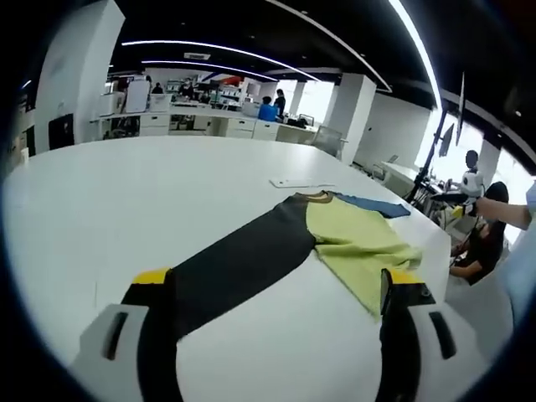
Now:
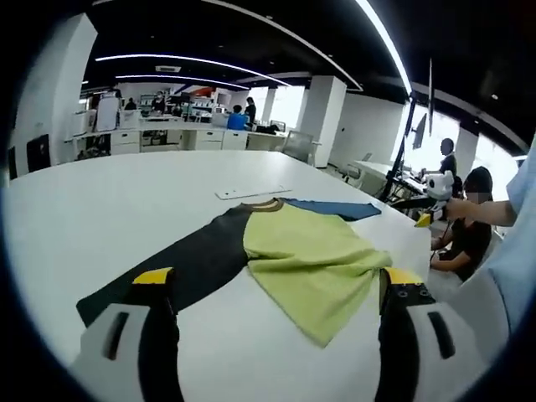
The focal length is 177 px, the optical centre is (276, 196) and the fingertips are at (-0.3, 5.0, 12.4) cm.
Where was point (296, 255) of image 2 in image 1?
[354, 242]
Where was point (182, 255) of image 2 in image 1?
[255, 238]
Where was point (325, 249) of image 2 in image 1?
[372, 240]
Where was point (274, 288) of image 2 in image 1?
[339, 269]
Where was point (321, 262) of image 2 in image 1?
[372, 250]
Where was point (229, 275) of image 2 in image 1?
[302, 257]
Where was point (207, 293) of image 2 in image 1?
[284, 273]
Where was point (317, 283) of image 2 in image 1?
[369, 267]
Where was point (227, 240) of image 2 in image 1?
[294, 226]
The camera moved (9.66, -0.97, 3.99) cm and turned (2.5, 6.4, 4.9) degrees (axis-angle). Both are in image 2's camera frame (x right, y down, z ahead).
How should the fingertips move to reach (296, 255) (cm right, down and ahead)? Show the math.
In image 1: (354, 242)
Lens distortion: too large to triangulate
Depth ≈ 31.9 cm
Right of the camera ≈ 3.9 cm
Down from the camera ≈ 11.1 cm
Offset = (right, down, depth) − fingertips = (3.9, 11.1, 31.9) − (-0.3, 5.0, 12.4) = (4.2, 6.1, 19.5) cm
Would the fingertips close on that exact spot? no
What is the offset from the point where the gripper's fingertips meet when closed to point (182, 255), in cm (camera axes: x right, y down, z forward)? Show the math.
In image 1: (255, 238)
Lens distortion: too large to triangulate
Depth ≈ 26.5 cm
Right of the camera ≈ -16.3 cm
Down from the camera ≈ 10.3 cm
Offset = (right, down, depth) − fingertips = (-16.3, 10.3, 26.5) − (-0.3, 5.0, 12.4) = (-16.0, 5.3, 14.1) cm
Would the fingertips close on that exact spot? no
